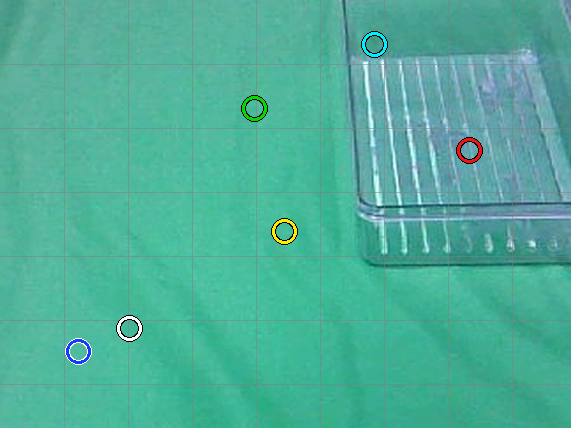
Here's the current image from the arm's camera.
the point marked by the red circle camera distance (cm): 51.2
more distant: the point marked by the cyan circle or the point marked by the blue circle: point marked by the cyan circle
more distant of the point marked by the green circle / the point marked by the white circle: point marked by the green circle
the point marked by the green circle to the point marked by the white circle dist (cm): 17.6
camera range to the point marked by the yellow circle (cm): 47.2
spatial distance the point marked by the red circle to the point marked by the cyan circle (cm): 10.5
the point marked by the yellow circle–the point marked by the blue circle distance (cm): 12.7
